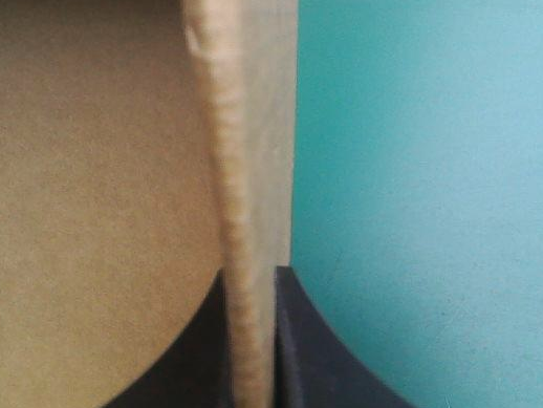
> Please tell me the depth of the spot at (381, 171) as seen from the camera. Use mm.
402 mm
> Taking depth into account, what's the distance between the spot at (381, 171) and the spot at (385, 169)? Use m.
0.004 m
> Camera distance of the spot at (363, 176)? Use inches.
16.0 in
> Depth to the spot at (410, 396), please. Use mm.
349 mm
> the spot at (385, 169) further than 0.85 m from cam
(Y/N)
N
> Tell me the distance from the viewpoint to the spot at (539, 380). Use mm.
330 mm
